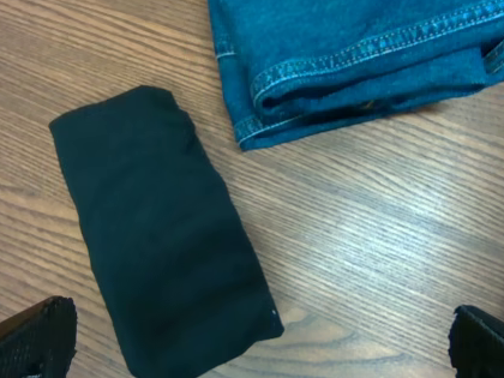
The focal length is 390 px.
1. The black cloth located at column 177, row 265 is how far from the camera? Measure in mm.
Around 240 millimetres.
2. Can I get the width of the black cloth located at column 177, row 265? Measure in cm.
The black cloth located at column 177, row 265: about 9.9 centimetres.
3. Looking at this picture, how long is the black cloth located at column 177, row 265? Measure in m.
Maybe 0.186 metres.
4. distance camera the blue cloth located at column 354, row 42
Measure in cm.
It's roughly 22.2 centimetres from the lens.
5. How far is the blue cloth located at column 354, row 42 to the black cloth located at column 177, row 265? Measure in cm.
Around 16.9 centimetres, point to point.
